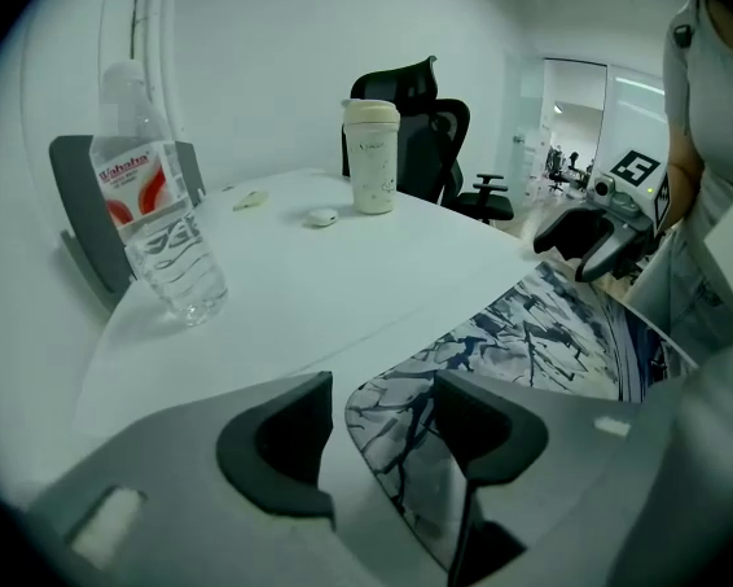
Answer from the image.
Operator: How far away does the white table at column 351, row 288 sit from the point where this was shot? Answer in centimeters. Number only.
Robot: 18.0
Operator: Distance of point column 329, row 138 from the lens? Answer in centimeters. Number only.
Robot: 93.9
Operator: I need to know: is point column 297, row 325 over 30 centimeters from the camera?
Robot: No.
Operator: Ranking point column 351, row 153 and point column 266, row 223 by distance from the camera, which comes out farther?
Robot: point column 266, row 223
